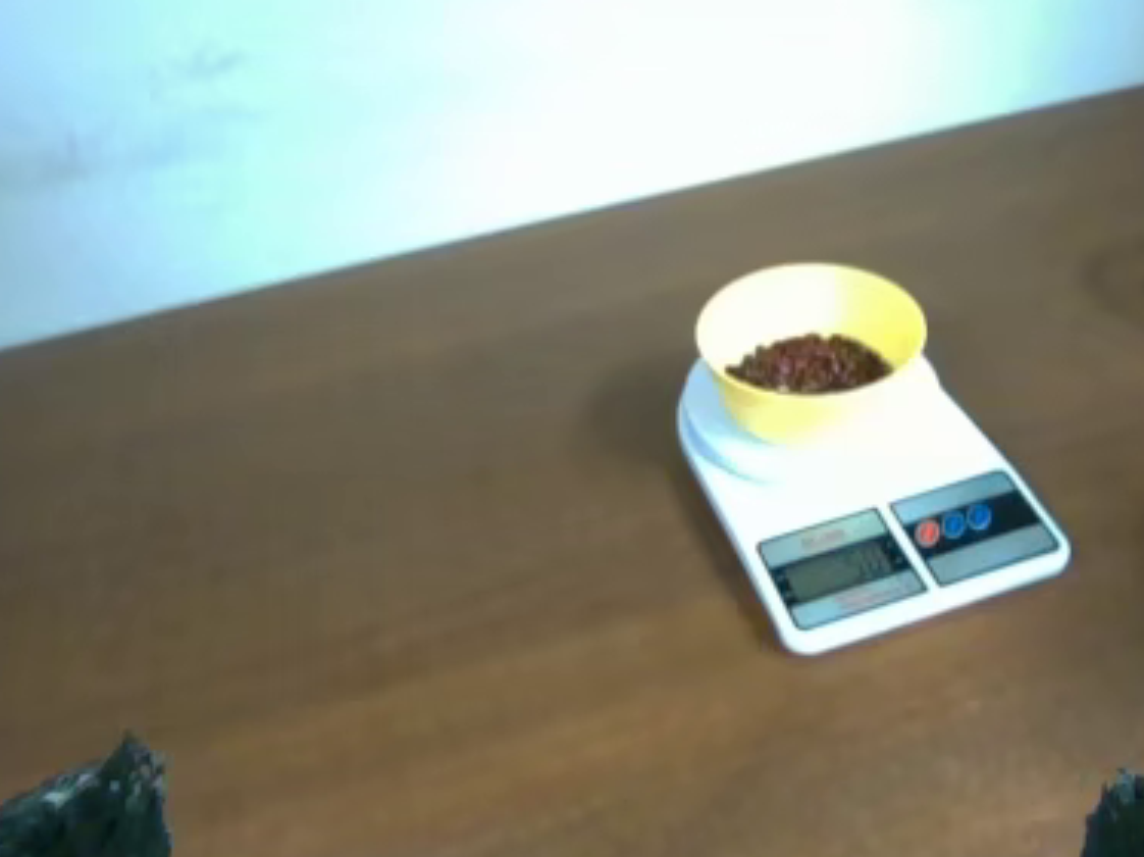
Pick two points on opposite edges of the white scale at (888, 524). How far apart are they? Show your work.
Real size ≈ 15.0 cm
Edges: (723, 520), (979, 435)
Apparent size = √((979 − 723)² + (520 − 435)²) = 270 px
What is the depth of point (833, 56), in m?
0.805
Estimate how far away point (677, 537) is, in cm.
54.0
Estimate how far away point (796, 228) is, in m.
0.773
